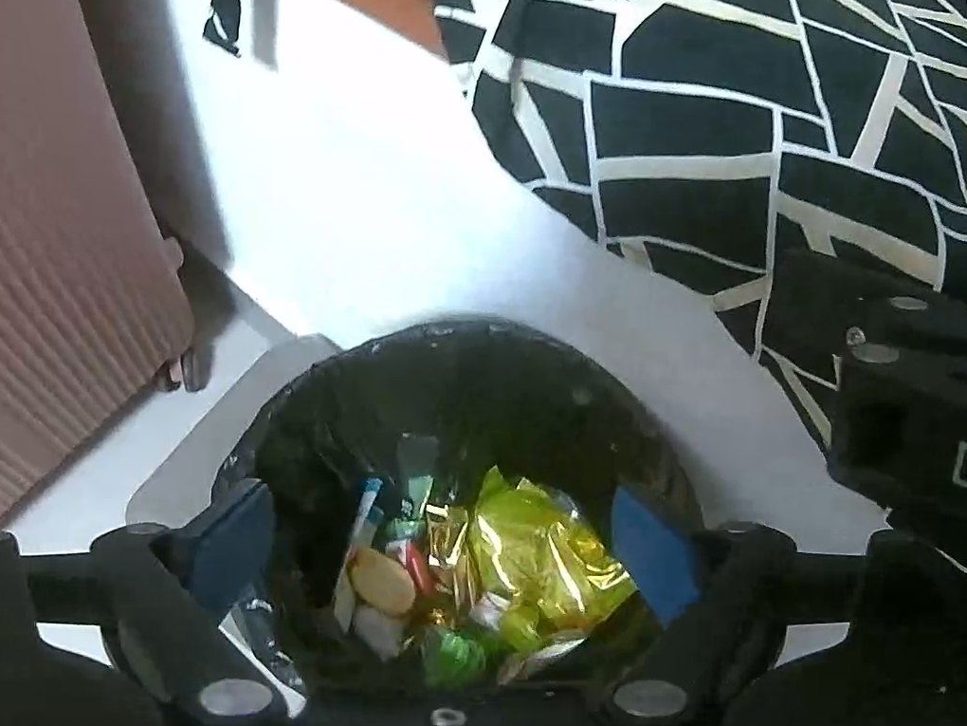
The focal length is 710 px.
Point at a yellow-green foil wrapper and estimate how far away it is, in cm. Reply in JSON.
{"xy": [538, 555], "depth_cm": 52.2}
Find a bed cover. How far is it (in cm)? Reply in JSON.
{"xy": [734, 54], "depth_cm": 23.5}
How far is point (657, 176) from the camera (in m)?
0.259
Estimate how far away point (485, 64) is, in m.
0.244
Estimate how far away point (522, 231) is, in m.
0.416
